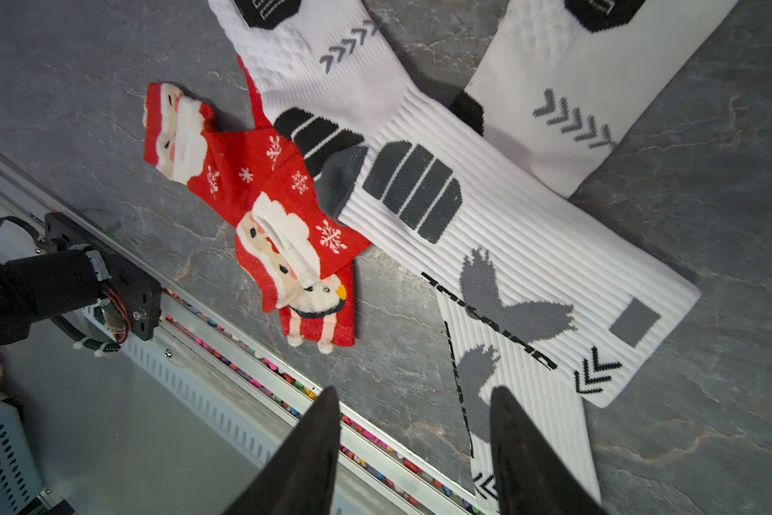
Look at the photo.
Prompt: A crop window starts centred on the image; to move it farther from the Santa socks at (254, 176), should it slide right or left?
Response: right

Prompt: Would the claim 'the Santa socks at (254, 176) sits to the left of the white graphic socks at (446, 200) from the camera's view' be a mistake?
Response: no

